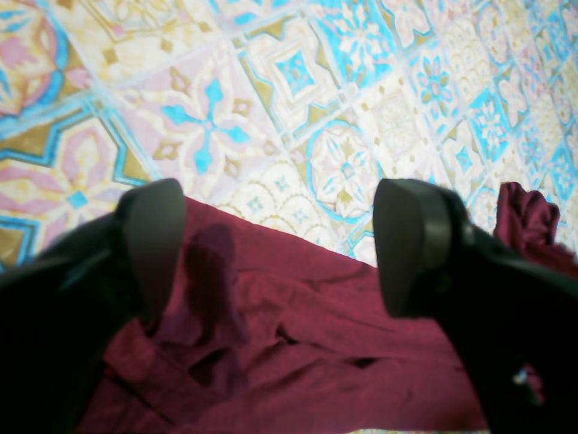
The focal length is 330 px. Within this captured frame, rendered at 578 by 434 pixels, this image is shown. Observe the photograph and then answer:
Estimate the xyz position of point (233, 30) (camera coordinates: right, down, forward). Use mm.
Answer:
(-39, -130, 230)

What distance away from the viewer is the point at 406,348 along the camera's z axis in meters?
0.28

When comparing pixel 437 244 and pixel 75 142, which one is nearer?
pixel 437 244

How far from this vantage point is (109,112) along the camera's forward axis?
0.600 ft

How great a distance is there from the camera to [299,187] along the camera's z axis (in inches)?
9.94

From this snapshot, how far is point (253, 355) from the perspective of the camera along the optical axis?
0.20 meters

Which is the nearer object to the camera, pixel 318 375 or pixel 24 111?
pixel 24 111

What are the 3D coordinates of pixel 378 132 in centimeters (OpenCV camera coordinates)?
(8.4, -7.9, 30.7)

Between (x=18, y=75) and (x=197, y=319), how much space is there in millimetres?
155

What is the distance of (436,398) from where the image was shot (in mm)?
302

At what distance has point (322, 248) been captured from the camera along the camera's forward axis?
251 millimetres

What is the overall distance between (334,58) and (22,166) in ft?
0.78

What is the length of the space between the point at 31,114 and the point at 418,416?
36.3 centimetres

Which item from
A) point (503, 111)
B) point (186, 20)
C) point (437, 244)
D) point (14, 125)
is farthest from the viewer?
point (503, 111)

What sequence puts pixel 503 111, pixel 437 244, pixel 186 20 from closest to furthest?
pixel 437 244 < pixel 186 20 < pixel 503 111

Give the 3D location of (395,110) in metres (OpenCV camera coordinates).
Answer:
(0.106, -0.106, 0.325)

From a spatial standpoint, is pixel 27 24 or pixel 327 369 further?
pixel 327 369

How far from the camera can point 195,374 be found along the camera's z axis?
18.2 cm

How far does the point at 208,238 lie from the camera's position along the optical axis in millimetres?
202

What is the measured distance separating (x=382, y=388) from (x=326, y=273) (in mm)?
109

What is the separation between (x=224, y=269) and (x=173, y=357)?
55 mm

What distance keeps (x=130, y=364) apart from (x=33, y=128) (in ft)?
0.42

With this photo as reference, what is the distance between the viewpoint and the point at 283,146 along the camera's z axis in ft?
0.81
